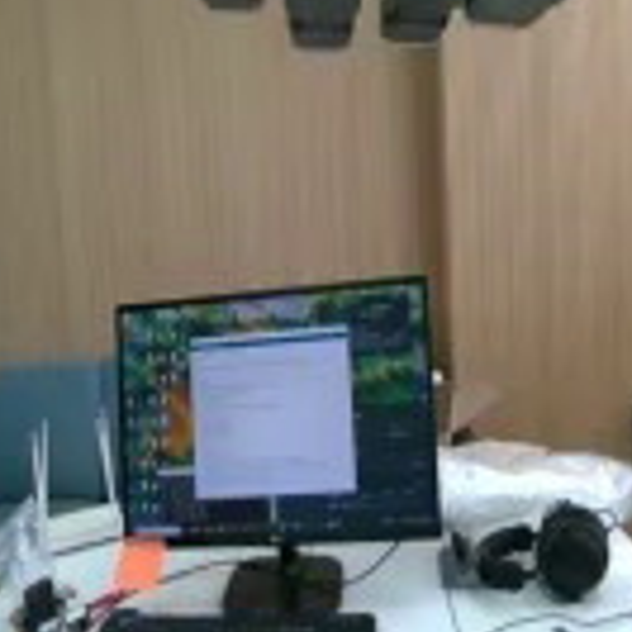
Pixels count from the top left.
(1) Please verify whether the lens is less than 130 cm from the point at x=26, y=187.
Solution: no
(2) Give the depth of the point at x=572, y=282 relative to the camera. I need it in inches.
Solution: Depth: 104.7 in.
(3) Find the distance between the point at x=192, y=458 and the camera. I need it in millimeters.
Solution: Maybe 1110 mm.
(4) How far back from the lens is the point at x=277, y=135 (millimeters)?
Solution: 2757 mm, roughly.
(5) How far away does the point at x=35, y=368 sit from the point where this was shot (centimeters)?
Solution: Estimated at 263.5 cm.
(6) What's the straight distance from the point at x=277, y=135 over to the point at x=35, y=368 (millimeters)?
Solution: Best guess: 1244 mm.
